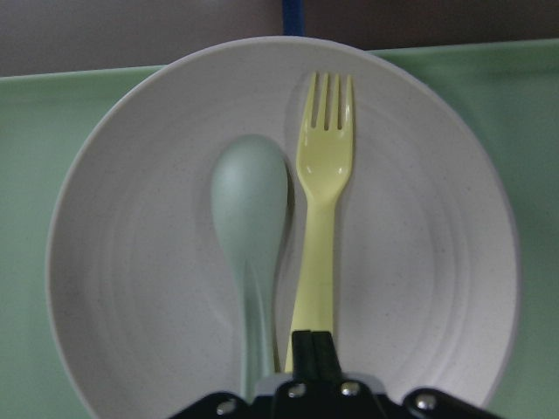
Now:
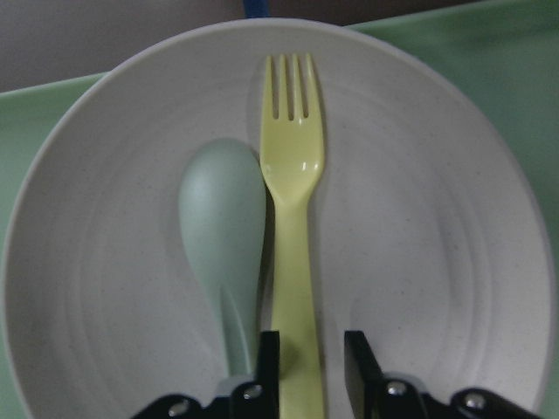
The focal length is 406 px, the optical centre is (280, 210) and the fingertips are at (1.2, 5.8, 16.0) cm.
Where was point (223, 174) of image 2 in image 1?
[253, 164]
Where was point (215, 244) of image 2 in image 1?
[240, 224]
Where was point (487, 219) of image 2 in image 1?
[472, 228]
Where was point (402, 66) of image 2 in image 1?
[415, 92]
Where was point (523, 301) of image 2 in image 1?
[494, 300]
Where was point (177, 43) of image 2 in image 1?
[225, 49]
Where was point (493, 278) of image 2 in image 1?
[471, 278]
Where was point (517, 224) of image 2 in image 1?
[495, 235]
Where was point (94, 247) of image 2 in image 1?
[129, 217]
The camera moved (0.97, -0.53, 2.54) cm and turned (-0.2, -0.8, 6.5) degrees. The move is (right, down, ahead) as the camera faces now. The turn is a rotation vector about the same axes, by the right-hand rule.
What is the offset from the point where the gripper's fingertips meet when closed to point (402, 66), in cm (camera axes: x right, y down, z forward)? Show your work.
Same point in image 1: (415, 92)
Lens distortion: small
With the camera's turn undone = (415, 92) rotated by (0.2, 0.8, -6.5) degrees = (407, 75)
Shift in y = 75 − 66 = 9 px, too small to triangulate
Depth ≈ 14.6 cm
Right of the camera = (x − centre x) × depth / focal length = (402 − 280) × 14.6 / 406 = 4.4 cm
Down from the camera = (y − centre y) × depth / focal length = (66 − 210) × 14.6 / 406 = -5.2 cm
From the fingertips = (right, down, depth) − fingertips = (4.4, -5.2, 14.6) − (1.2, 5.8, 16.0) = (3.2, -11.0, -1.4) cm
Between the fingers? no
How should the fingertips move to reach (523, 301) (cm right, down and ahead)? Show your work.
Same point in image 1: (494, 300)
Lens distortion: small
With the camera's turn undone = (494, 300) rotated by (0.2, 0.8, -6.5) degrees = (510, 274)
Shift in y = 274 − 301 = -27 px
Pixels from centre = 274 − 210 = 64 px
Depth = (focal length × move down − pixels from centre × move ahead) / shift = (406 × (-0.53) − 64 × 2.54) / (-27) = (-215.18 − 162.56) / (-27) = -377.74 / (-27) = 14.0 cm
Right of the camera = (x − centre x) × depth / focal length = (523 − 280) × 14.0 / 406 = 8.4 cm
Down from the camera = (y − centre y) × depth / focal length = (301 − 210) × 14.0 / 406 = 3.1 cm
From the fingertips = (right, down, depth) − fingertips = (8.4, 3.1, 14.0) − (1.2, 5.8, 16.0) = (7.2, -2.7, -2.0) cm
Between the fingers? no
